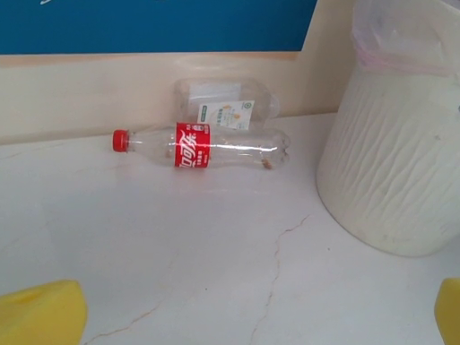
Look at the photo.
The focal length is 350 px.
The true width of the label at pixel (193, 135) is 44 mm.
